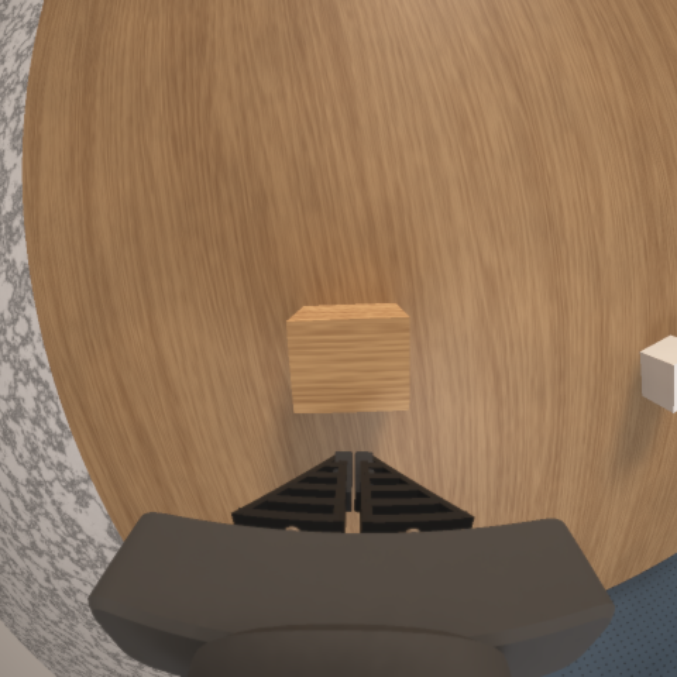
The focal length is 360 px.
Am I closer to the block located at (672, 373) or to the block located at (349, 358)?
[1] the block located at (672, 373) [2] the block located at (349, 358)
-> [2]
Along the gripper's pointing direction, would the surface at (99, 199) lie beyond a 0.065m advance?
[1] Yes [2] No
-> [1]
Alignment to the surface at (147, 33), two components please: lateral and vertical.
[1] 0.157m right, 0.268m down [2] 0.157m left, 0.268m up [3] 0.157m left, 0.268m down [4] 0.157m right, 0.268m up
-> [2]
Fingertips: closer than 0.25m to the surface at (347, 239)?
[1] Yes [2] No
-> [1]
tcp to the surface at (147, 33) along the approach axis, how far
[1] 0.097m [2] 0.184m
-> [1]
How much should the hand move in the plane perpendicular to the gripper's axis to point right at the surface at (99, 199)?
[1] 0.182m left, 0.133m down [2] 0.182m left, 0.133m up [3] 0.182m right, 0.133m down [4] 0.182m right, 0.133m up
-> [2]
